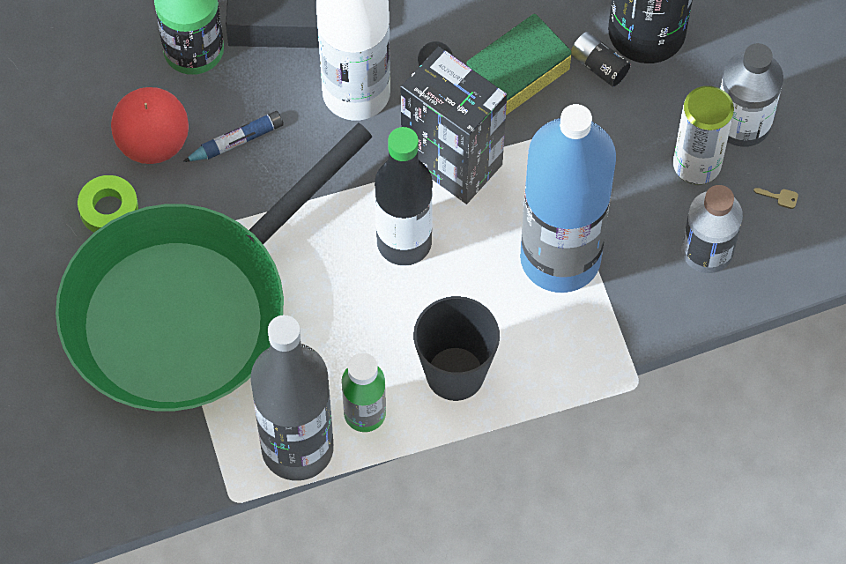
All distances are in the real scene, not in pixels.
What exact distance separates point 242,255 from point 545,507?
0.739 meters

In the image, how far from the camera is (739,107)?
9.170 ft

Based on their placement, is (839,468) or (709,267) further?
(839,468)

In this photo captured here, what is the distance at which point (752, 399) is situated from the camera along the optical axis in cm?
342.0

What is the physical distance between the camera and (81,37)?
292.6 centimetres

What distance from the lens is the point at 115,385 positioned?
273.8 cm

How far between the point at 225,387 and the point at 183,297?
0.121m

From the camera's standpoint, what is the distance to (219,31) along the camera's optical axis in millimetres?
2872

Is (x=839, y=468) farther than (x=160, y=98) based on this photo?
Yes

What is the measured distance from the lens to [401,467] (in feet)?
11.088

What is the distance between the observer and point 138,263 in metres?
2.802

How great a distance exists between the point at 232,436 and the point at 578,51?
58.4cm

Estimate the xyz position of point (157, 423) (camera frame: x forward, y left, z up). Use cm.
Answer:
(272.9, 27.9, -14.8)

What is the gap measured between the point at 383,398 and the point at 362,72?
36.3 cm

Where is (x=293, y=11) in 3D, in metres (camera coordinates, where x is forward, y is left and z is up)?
(2.885, 0.144, 0.300)

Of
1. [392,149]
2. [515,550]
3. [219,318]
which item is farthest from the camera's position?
[515,550]

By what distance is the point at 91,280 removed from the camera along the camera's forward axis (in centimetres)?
278.3
